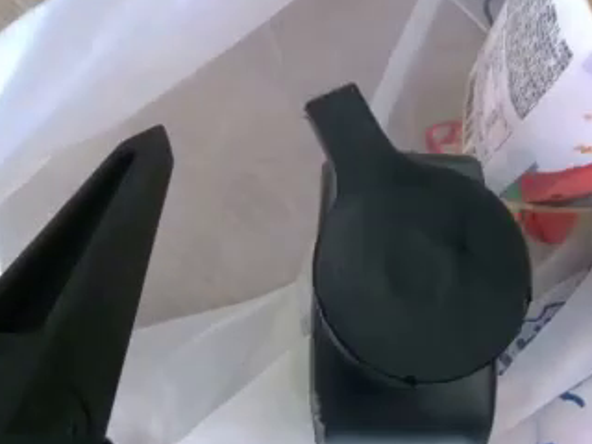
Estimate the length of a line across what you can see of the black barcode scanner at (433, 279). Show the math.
Actual span ≈ 3.0 cm
Endpoints: (313, 282), (529, 278)
Apparent span = √((529 - 313)² + (282 - 278)²) = 216 px
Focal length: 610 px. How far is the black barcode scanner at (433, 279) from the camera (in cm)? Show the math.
Distance from the camera = focal length · actual span / apparent span = 610 · 3.0 / 216 = 8.5 cm
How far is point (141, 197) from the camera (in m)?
0.099
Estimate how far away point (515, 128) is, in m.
0.170
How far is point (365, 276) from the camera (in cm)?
8.2
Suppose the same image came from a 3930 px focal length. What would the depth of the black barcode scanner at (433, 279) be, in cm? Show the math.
Distance from the camera = focal length · actual span / apparent span = 3930 · 3.0 / 216 = 54.6 cm
